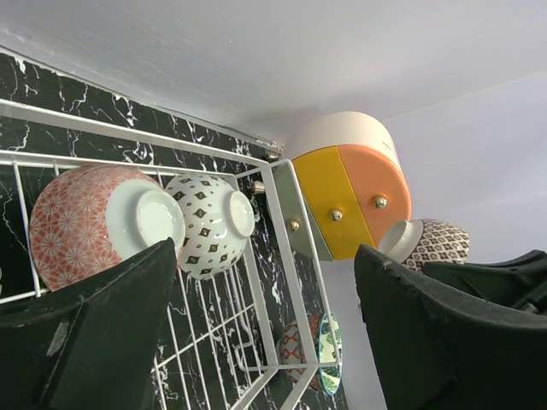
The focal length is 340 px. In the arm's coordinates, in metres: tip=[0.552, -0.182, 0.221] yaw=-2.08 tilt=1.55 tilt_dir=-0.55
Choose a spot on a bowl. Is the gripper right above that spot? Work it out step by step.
Bowl: pixel (97, 215)
Where the gripper would land: (3, 317)
Error right in the image ~ -0.013 m, after correcting for the viewing angle (in raw pixels, the point is right of the landing spot)
Error up in the image ~ 0.048 m
Image right, in the arm's axes = (cos(yaw), sin(yaw)) = (cos(-2.08), sin(-2.08)) = (-0.487, -0.873)
Image up, in the arm's axes = (-sin(yaw), cos(yaw)) = (0.873, -0.487)
Move = error right * image right + error up * image up = -0.013 * (-0.487, -0.873) + 0.048 * (0.873, -0.487) = (0.048, -0.012) m
New position = tip + move = (0.552, -0.182) + (0.048, -0.012) = (0.600, -0.194) m
Length of the move = sqrt(0.048**2 + (-0.012)**2) = 0.049 m
Lined up (within 0.02 m)? 0.049 >= 0.02, so no
